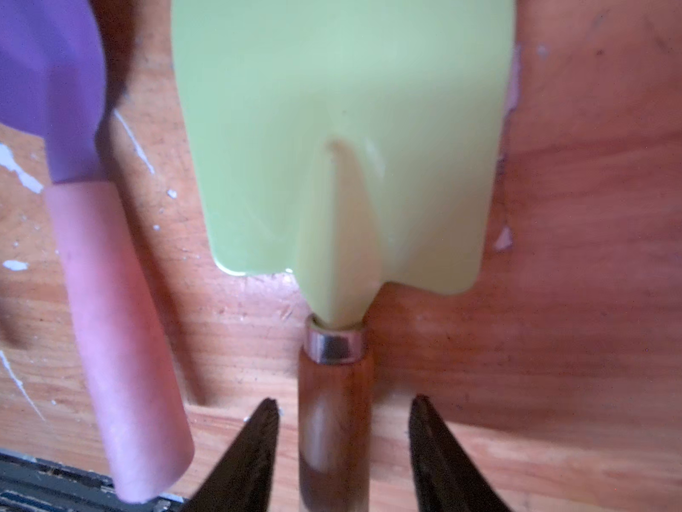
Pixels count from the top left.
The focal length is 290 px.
Is it the pale green shovel at (343,133) or the surface at (143,288) that's closer to the camera? Answer in a sentence.
The nearer to the camera, of the pale green shovel at (343,133) and the surface at (143,288), is the pale green shovel at (343,133).
Who is nearer to the camera, the surface at (273,298) or the surface at (111,493)? Answer in a sentence.
For the surface at (273,298) versus the surface at (111,493), closer to the camera is the surface at (273,298).
Give me the direct distance from the pale green shovel at (343,133) to the surface at (218,181). Roughly is fine. Answer in a sentence.
Measured point to point, the pale green shovel at (343,133) and the surface at (218,181) are 4 cm apart.
Order the surface at (218,181) and the surface at (213,281) by distance to the camera: which is closest? Answer in a sentence.
The nearer to the camera, of the surface at (218,181) and the surface at (213,281), is the surface at (218,181).
Based on this photo, what's the distance between the surface at (111,493) and the surface at (351,374)? Roughly is fine. Answer in a sentence.
The surface at (351,374) lies at a distance from the surface at (111,493) of about 24 cm.
How far off is the surface at (351,374) from whoever took this picture? Roughly is fine. Answer in a sentence.
Relative to the camera, the surface at (351,374) sits at a depth of 8 cm.
